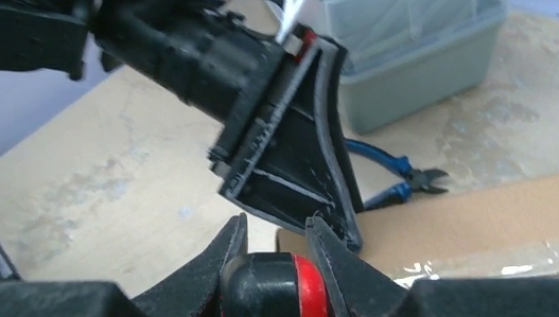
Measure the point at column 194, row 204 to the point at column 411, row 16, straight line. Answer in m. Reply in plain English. The actual distance between the point at column 194, row 204 and the point at column 411, row 16 is close to 0.324m.
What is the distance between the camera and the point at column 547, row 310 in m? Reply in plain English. Judging by eye, the point at column 547, row 310 is 0.034m from the camera.
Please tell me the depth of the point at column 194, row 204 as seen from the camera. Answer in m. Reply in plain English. From the lens, the point at column 194, row 204 is about 0.561m away.
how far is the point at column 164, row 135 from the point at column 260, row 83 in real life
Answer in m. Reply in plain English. The distance of the point at column 260, row 83 from the point at column 164, row 135 is about 0.439m.
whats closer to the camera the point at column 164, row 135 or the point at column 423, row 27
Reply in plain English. Of the two, the point at column 164, row 135 and the point at column 423, row 27, the one nearest the camera is the point at column 423, row 27.
